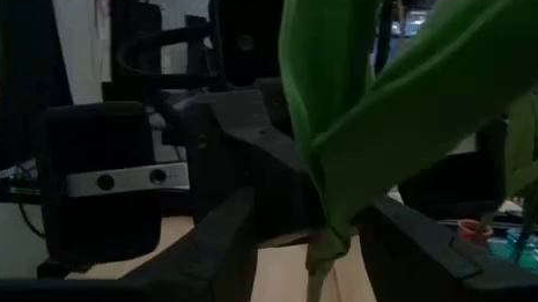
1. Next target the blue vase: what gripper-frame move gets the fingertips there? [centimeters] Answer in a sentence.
Travel 27.9 centimeters to the right, 22.0 centimeters down and 24.5 centimeters forward.
